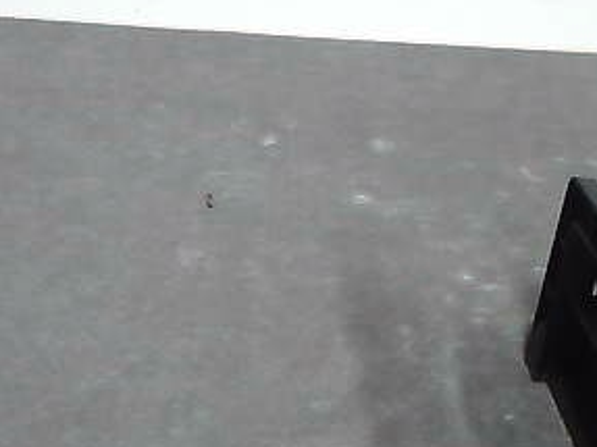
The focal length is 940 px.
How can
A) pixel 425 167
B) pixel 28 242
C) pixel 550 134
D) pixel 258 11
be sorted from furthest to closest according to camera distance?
pixel 258 11
pixel 550 134
pixel 425 167
pixel 28 242

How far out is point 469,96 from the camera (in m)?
0.636

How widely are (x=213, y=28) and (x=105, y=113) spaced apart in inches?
7.31

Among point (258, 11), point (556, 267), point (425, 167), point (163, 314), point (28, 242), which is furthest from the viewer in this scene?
point (258, 11)

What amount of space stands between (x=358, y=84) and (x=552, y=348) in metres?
0.331

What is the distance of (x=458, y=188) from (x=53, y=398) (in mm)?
260

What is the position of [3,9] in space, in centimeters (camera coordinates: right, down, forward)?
(-21.6, -15.6, 72.1)

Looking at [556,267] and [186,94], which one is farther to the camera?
[186,94]

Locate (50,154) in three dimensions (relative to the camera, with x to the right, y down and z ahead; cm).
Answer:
(-13.2, -3.6, 51.3)

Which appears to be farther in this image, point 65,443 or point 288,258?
point 288,258

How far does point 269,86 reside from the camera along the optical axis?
63.2cm

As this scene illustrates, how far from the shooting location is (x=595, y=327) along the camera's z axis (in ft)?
1.015

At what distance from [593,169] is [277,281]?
0.745 ft

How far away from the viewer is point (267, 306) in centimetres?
39.0

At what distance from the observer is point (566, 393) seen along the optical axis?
0.333m

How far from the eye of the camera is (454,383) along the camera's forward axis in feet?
1.146

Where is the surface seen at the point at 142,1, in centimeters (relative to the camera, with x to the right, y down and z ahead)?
(-11.4, -16.2, 72.0)

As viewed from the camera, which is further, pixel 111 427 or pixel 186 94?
pixel 186 94

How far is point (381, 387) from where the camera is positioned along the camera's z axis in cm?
34.5

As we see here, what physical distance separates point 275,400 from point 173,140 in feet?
0.791

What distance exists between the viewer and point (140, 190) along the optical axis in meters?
0.483

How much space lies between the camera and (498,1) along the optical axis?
2.370ft

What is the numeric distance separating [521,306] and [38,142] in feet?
0.915
